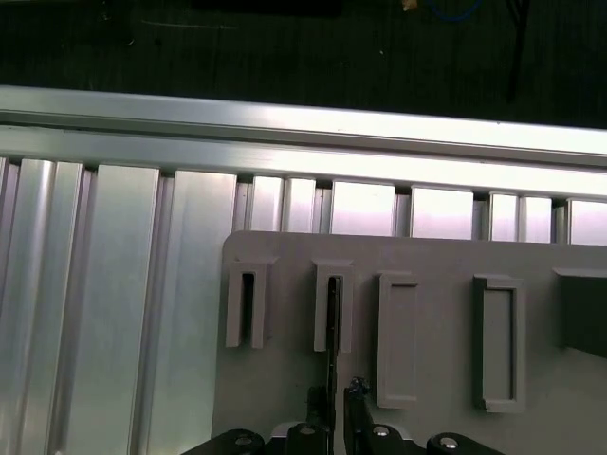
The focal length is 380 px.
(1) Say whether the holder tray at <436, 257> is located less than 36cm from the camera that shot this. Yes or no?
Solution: Yes.
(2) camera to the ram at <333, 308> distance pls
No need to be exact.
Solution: About 16cm.
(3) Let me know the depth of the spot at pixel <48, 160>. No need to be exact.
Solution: About 19cm.
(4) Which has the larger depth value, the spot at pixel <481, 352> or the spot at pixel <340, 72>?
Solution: The spot at pixel <340, 72>.
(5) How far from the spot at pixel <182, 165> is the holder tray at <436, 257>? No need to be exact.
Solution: About 13cm.
